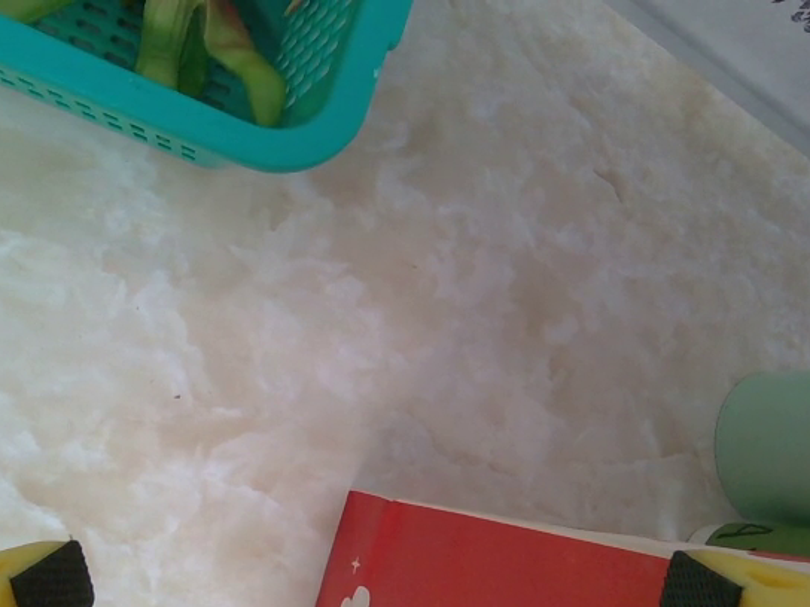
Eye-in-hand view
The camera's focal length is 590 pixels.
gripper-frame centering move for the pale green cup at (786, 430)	24.1 cm right and 11.3 cm down.
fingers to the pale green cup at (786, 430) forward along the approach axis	22.0 cm.
